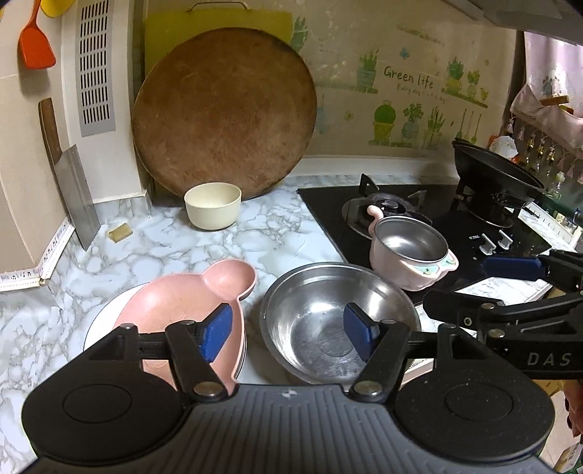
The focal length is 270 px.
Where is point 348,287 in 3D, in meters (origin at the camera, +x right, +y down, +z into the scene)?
(0.085, 0.063, 0.378)

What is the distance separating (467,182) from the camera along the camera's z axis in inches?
25.62

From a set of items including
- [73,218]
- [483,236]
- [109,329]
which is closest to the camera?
[109,329]

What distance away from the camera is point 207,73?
0.42 meters

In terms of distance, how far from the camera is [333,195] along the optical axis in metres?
0.67

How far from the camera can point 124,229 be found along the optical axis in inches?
19.21

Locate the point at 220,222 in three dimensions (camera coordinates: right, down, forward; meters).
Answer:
(-0.130, -0.039, 0.511)

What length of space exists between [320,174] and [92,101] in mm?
630

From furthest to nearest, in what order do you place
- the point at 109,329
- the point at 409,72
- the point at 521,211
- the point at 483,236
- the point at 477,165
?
1. the point at 521,211
2. the point at 409,72
3. the point at 477,165
4. the point at 483,236
5. the point at 109,329

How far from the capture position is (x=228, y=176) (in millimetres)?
573

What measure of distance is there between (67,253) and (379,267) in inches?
21.34

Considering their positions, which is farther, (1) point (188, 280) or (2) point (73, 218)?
(2) point (73, 218)

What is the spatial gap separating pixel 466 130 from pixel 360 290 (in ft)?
3.00

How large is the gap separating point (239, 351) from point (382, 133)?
756mm

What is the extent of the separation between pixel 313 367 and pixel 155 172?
0.46 m

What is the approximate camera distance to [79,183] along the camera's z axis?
0.42 meters

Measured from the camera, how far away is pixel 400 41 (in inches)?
23.28

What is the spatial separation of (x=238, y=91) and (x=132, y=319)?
0.44 meters

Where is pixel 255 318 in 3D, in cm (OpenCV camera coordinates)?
(-4.5, 10.3, 36.0)

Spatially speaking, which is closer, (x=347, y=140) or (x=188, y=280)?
(x=188, y=280)

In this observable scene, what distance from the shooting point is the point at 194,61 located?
394 mm

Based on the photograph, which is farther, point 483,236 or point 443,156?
point 443,156

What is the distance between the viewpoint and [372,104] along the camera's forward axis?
702 mm
